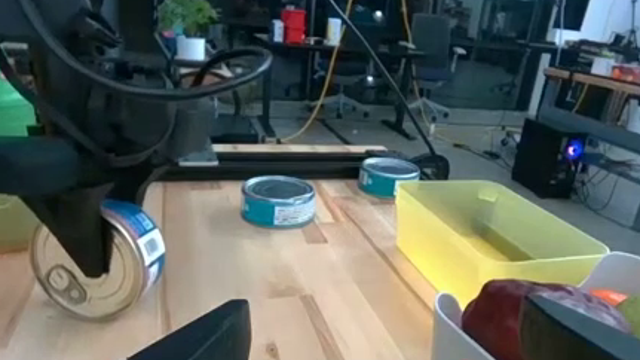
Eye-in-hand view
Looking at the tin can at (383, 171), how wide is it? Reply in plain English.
The width across the tin can at (383, 171) works out to 79 mm.
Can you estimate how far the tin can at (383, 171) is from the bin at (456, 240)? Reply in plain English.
The distance separating the bin at (456, 240) and the tin can at (383, 171) is roughly 282 mm.
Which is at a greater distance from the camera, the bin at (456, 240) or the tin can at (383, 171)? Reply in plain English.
For the bin at (456, 240) versus the tin can at (383, 171), the deeper object is the tin can.
